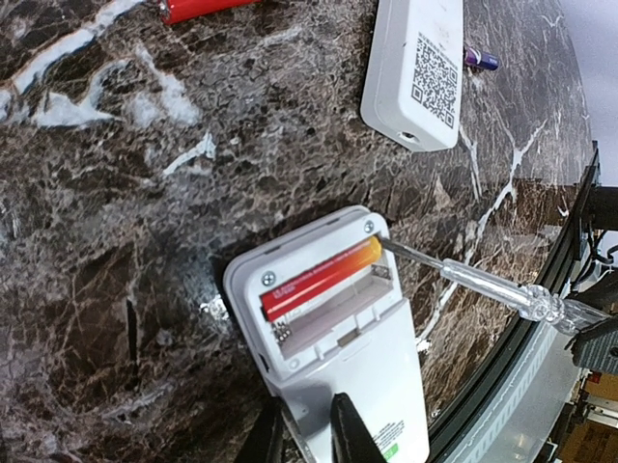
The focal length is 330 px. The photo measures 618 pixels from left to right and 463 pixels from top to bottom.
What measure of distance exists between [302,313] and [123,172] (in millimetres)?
62

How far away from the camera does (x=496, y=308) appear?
0.615ft

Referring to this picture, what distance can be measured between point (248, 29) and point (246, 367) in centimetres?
10.4

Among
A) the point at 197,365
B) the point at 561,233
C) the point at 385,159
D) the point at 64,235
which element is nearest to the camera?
the point at 64,235

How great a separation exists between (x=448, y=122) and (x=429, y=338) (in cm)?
9.9

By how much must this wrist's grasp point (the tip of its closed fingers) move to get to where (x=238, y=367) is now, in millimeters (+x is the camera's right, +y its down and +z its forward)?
(-21, -13, 2)

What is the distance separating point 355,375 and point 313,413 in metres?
0.02

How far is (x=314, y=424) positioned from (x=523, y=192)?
21.0 cm

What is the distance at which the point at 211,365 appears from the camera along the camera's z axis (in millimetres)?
90

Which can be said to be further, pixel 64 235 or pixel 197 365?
pixel 197 365

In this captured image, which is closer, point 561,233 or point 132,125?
point 132,125

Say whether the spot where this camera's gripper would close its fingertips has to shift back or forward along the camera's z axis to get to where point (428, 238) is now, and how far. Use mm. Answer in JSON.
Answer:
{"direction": "forward", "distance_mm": 45}

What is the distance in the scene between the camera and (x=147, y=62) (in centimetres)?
7.3

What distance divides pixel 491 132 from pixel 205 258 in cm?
17.3

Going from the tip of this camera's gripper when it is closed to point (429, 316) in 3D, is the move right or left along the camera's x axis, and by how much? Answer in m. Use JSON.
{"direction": "right", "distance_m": 0.058}

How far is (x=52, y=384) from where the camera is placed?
0.07 metres

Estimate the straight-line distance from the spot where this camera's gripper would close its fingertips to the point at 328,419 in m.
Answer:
0.02

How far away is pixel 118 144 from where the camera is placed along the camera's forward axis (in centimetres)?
7.2

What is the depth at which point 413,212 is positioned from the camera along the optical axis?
0.429 feet

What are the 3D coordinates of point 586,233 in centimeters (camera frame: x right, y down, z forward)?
(38.0, 0.2, 32.6)

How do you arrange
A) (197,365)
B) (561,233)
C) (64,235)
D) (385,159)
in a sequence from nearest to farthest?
1. (64,235)
2. (197,365)
3. (385,159)
4. (561,233)

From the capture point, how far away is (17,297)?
60 mm

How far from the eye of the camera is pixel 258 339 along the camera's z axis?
8.4 cm

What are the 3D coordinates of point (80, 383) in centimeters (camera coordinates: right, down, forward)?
(-5.9, 4.1, 6.9)

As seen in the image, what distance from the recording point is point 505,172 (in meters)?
0.18

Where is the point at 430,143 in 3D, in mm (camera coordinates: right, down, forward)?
(46, -32, 109)

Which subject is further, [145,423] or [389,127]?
[389,127]
